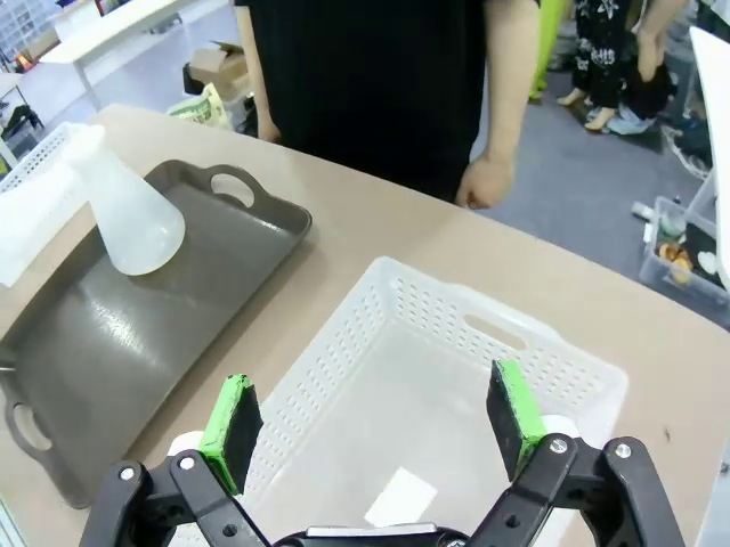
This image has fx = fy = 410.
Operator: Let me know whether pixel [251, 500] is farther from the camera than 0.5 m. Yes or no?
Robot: No
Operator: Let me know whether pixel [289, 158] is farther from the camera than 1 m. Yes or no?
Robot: No
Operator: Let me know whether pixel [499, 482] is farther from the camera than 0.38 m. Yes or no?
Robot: No
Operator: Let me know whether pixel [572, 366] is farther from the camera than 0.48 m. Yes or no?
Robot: No
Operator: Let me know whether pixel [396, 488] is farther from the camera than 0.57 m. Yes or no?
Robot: No
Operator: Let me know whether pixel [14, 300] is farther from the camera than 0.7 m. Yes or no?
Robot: No
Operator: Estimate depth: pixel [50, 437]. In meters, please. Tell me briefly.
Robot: I'd say 0.334 m.
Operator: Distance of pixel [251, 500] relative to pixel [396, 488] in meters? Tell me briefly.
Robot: It's about 0.116 m.
